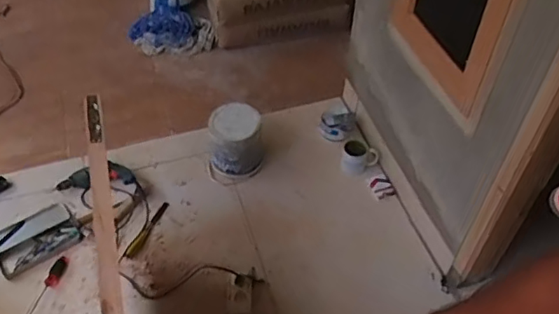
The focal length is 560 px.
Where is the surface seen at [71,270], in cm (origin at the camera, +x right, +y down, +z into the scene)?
(-64.8, 35.4, 167.4)

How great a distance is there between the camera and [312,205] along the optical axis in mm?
1832

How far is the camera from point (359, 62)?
2021mm

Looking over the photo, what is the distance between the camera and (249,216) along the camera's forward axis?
5.909 feet

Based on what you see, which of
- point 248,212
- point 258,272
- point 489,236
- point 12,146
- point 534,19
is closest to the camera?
point 534,19

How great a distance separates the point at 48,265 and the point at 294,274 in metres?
0.761

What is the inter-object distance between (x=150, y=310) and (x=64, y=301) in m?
0.269

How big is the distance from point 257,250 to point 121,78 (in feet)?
3.386

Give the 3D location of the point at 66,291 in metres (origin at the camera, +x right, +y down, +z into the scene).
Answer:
(-0.652, 0.409, 1.634)

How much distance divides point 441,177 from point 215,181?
72.9 centimetres

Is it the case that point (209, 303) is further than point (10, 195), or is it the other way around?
point (10, 195)

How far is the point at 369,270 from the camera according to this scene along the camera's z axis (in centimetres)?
168.0

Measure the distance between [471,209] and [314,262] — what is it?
18.38 inches

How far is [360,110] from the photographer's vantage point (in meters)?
2.045

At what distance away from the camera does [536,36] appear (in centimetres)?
132.7

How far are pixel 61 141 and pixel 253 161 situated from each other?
30.90 inches

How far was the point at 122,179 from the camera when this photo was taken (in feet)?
6.055

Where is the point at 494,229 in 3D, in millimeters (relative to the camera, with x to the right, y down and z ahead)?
(549, 189, 1483)

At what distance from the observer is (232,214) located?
181.4 centimetres

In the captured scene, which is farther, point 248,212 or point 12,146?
point 12,146

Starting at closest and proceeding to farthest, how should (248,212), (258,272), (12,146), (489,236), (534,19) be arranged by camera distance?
(534,19)
(489,236)
(258,272)
(248,212)
(12,146)

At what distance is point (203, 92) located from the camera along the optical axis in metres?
2.351
